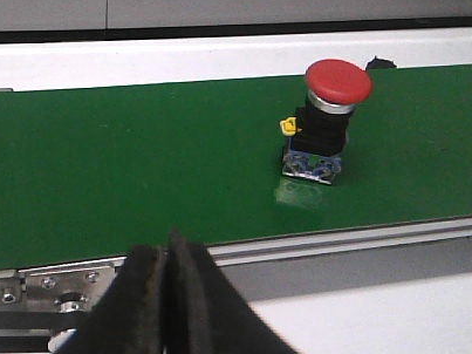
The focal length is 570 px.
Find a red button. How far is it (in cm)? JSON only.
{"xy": [335, 81], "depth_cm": 33.9}
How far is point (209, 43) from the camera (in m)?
0.592
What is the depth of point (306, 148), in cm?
36.0
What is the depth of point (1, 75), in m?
0.527
